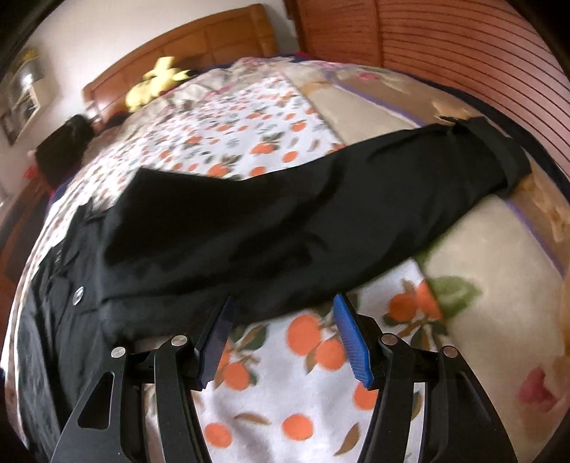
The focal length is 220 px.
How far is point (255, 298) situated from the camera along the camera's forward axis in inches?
5.96

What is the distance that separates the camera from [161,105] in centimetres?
89.0

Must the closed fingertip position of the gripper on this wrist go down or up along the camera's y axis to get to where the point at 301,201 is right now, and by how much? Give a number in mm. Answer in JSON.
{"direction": "up", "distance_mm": 70}

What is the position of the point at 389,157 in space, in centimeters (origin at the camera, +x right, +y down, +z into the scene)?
(9.2, -7.5, 16.8)

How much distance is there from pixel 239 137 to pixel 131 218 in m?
0.251

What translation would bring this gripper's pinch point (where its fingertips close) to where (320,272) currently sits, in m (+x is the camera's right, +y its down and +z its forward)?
(0.024, -0.016, 0.021)

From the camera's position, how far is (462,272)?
0.114 metres

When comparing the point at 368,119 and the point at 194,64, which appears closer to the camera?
the point at 368,119

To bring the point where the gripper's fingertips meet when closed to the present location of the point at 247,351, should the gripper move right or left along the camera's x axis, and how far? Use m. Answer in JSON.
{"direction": "left", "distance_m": 0.027}

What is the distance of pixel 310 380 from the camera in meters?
0.116

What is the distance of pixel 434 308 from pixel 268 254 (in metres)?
0.123

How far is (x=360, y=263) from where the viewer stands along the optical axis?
0.473 ft

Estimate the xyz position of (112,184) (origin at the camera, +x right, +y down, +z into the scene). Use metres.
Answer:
(-0.437, -0.147, 0.412)

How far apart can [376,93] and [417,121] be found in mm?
108

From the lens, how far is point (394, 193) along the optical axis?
15.2 cm

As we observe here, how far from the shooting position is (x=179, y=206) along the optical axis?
0.168 meters

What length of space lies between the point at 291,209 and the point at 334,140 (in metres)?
0.123

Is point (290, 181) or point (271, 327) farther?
point (290, 181)

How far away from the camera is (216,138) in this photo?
367 mm

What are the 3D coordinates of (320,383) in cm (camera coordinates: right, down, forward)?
(2.2, 8.7, 11.4)

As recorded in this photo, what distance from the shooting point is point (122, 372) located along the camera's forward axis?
0.157 feet

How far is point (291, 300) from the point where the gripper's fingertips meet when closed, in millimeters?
20

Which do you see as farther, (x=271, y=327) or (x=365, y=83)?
(x=365, y=83)

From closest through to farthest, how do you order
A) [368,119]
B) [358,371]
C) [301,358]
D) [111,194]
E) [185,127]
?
[358,371], [301,358], [368,119], [111,194], [185,127]

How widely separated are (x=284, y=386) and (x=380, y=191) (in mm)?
156

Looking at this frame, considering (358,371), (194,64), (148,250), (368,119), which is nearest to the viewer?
(358,371)

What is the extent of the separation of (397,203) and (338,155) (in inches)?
3.18
